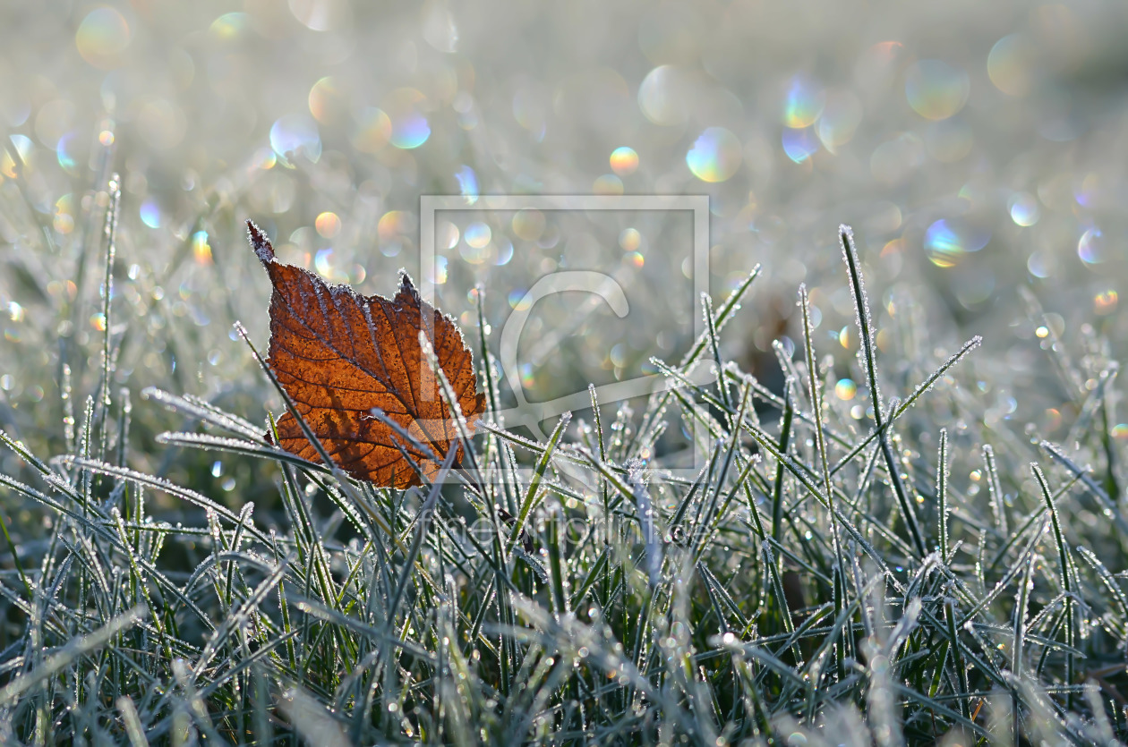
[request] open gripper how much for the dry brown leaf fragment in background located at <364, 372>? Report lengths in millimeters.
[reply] about 37 mm
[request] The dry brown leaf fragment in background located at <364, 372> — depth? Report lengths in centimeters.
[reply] about 23.7 cm
